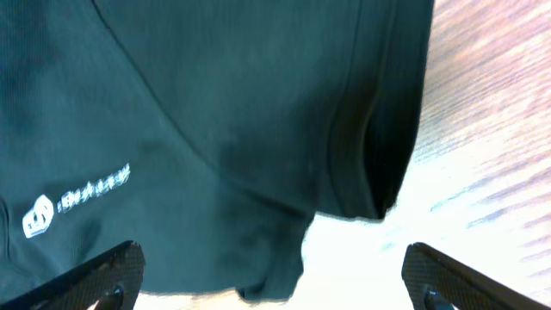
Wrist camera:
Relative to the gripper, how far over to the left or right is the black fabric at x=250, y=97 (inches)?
0.5in left
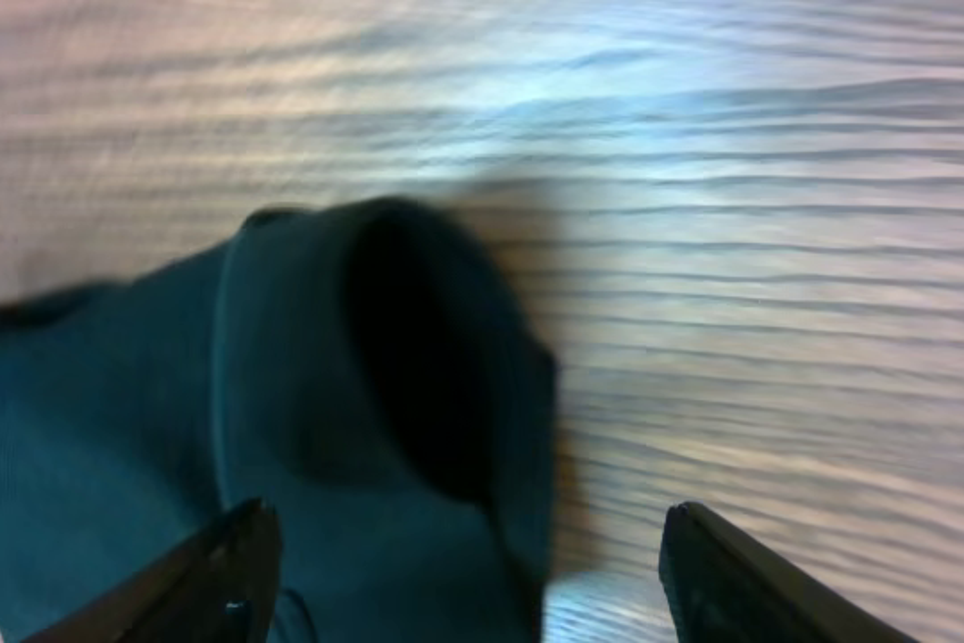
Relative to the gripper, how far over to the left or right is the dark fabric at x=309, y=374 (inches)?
1.5in left
